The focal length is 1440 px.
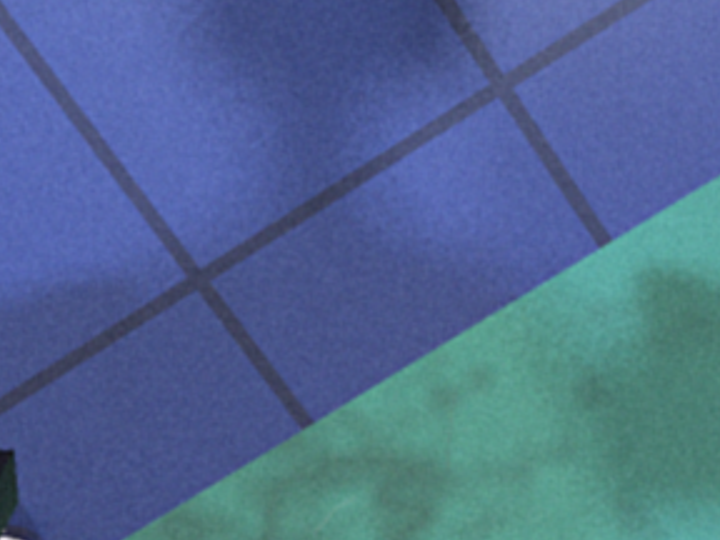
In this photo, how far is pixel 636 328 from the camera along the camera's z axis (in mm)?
209

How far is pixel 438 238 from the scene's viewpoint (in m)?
0.205

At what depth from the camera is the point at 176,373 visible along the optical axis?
21.3 centimetres

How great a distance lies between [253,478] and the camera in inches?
8.63

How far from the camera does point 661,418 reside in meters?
0.214
